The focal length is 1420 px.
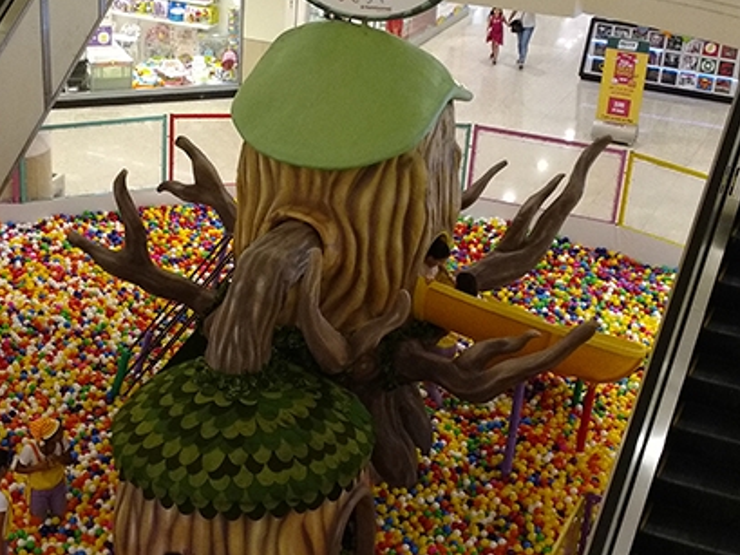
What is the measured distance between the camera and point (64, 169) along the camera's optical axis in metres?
14.8

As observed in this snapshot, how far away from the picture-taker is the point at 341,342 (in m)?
8.80

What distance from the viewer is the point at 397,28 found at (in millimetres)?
20004

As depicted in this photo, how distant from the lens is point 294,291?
28.9 ft

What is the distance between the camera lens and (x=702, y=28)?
1254cm

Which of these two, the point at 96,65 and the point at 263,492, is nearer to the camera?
the point at 263,492

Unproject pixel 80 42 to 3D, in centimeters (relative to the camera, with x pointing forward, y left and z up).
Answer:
(1158, 239, 194)

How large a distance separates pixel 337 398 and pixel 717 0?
5624 millimetres

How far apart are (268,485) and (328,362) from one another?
0.95 meters

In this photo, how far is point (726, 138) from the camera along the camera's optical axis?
337 inches

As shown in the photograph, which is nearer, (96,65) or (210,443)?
(210,443)

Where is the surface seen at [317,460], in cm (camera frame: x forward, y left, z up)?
(849, 32, -110)

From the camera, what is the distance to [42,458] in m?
9.27

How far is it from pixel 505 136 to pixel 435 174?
19.0 feet

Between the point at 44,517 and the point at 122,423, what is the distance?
1.23 metres

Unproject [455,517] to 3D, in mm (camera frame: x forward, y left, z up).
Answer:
(10215, -603, -1725)

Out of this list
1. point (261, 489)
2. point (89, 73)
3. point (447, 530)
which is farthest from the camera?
point (89, 73)

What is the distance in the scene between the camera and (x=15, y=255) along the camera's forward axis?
1370 centimetres

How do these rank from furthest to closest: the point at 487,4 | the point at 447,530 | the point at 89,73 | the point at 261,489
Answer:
the point at 89,73 > the point at 487,4 > the point at 447,530 > the point at 261,489

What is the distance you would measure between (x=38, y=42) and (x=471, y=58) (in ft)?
45.8

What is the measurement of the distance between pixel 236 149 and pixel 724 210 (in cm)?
798

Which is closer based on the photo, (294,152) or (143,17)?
(294,152)

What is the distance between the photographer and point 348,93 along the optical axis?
9.06 m
